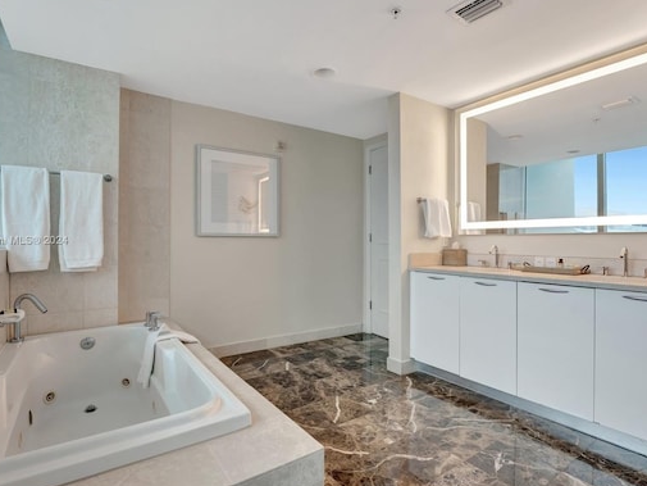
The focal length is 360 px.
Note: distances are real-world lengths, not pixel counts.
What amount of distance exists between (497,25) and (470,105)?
1191 millimetres

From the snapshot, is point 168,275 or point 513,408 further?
point 168,275

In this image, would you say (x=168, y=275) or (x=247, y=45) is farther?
(x=168, y=275)

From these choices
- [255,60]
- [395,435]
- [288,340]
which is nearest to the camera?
[395,435]

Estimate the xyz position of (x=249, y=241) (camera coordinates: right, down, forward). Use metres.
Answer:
(-0.72, -0.01, 3.39)

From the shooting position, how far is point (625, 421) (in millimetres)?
1852

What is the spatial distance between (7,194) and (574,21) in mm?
3343

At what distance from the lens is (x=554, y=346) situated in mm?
2119

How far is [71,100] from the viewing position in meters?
2.32

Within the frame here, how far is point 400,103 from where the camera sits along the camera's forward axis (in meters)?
2.89

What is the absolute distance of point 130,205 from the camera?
2778 mm

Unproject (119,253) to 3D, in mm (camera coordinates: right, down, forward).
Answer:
(-1594, 79, 2737)

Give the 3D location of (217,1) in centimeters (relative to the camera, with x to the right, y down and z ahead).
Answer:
(-54, -121, 177)

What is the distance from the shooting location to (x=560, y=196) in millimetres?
2608

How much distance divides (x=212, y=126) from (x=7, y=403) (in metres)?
2.42

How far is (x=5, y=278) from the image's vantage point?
2077mm

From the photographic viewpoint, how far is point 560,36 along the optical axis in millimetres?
2084

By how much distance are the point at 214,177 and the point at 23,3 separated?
164 cm

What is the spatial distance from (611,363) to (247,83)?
2.89 metres

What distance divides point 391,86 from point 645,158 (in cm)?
167

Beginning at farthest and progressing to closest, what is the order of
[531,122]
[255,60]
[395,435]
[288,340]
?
[288,340] > [531,122] > [255,60] > [395,435]

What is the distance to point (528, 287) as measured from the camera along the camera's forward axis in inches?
88.0

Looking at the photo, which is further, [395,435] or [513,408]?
[513,408]
